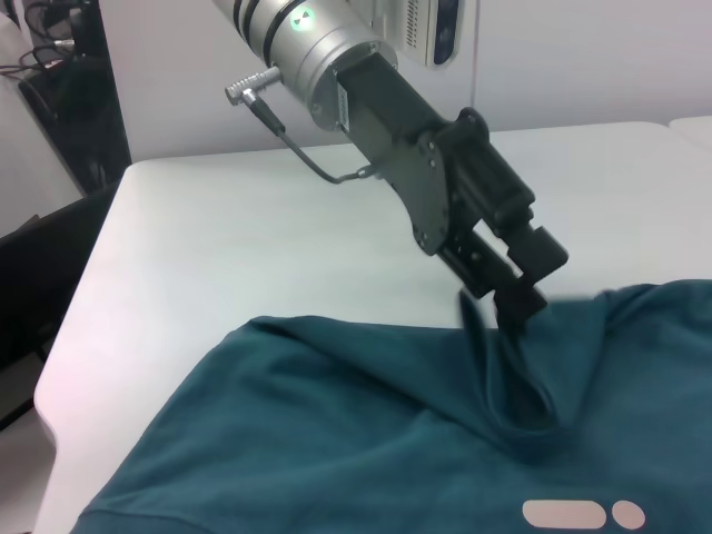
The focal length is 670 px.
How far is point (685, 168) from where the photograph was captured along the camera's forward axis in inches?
25.32

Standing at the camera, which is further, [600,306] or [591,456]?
[600,306]

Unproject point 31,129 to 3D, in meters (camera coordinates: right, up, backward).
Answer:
(-0.774, 0.328, -1.594)

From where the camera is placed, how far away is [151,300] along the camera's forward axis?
0.464 meters

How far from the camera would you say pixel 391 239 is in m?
0.532

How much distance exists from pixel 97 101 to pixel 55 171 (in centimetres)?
23.1

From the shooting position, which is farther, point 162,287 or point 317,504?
point 162,287

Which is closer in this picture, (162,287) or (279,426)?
(279,426)

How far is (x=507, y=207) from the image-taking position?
32.0 cm

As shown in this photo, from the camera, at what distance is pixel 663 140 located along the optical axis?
2.347 feet

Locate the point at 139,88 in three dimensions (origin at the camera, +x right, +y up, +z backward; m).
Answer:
(-0.235, 0.191, -0.718)

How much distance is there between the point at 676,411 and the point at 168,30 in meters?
0.597

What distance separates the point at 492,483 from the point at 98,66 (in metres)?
1.441

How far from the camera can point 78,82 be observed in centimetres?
150.1

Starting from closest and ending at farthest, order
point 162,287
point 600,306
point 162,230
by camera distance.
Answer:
point 600,306 → point 162,287 → point 162,230

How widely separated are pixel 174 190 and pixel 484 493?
45.3cm

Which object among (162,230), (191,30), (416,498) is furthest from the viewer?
(191,30)

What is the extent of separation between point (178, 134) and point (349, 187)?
23.6 cm

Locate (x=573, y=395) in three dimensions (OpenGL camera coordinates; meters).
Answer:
(0.106, -0.063, -0.341)

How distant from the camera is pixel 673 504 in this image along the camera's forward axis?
285 mm

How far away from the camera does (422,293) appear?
458 millimetres

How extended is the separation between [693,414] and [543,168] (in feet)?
1.209

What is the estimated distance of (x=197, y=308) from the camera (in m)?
0.453
